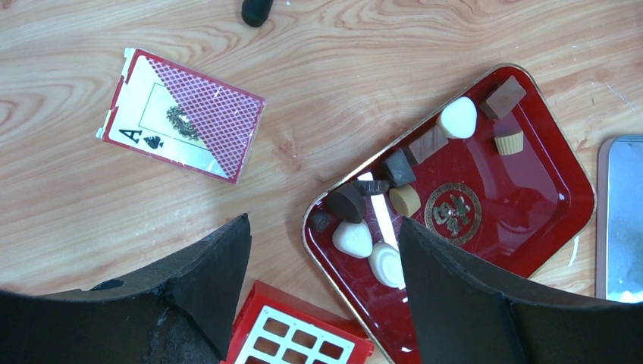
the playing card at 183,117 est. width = 6 cm
